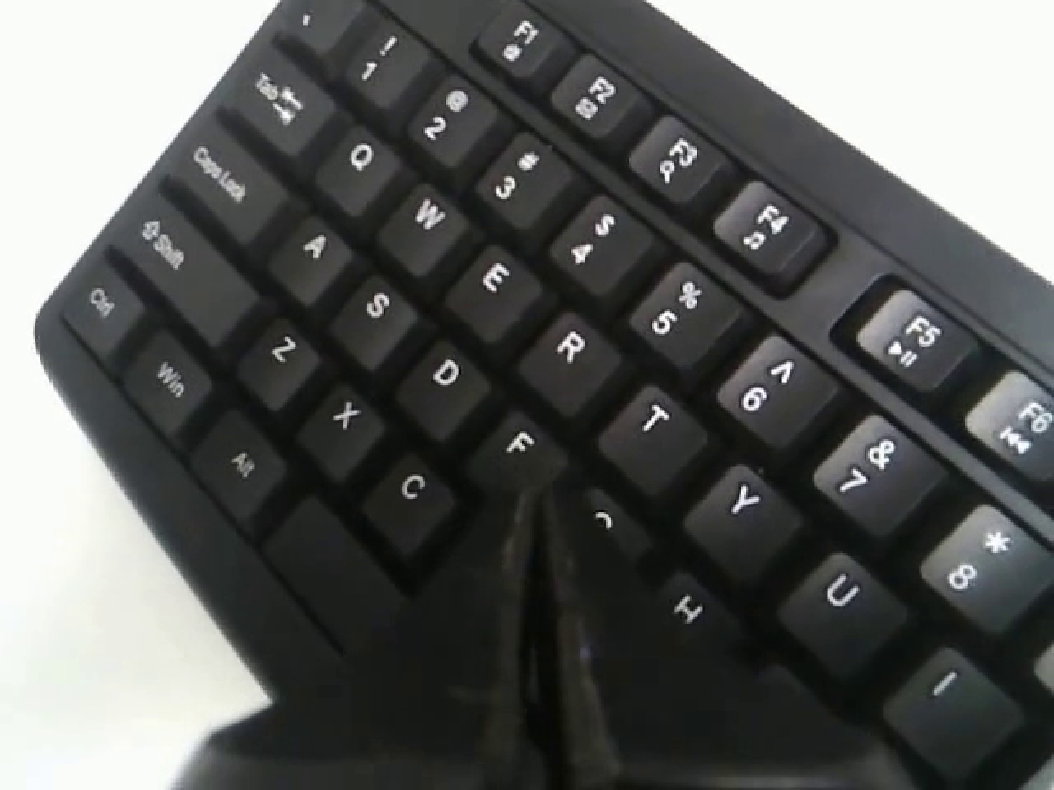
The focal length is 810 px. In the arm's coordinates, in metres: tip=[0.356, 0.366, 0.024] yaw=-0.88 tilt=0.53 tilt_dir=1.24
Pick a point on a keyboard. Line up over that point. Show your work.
Keyboard: at (458, 250)
Going straight down, the gripper lands at: (564, 569)
Gap right in the image ≈ -0.021 m
Gap up in the image ≈ 0.056 m
Image right, in the arm's axes = (cos(yaw), sin(yaw)) = (cos(-0.88), sin(-0.88)) = (0.637, -0.771)
Image up, in the arm's axes = (-sin(yaw), cos(yaw)) = (0.771, 0.637)
Move = gap right * image right + gap up * image up = -0.021 * (0.637, -0.771) + 0.056 * (0.771, 0.637) = (0.030, 0.052) m
Goal = tip + move = (0.356, 0.366) + (0.030, 0.052) = (0.386, 0.418) m
Distance to move = sqrt(0.030^2 + 0.052^2) = 0.060 m
Lined up before moving (within 0.02 m)? 0.060 >= 0.02, so no
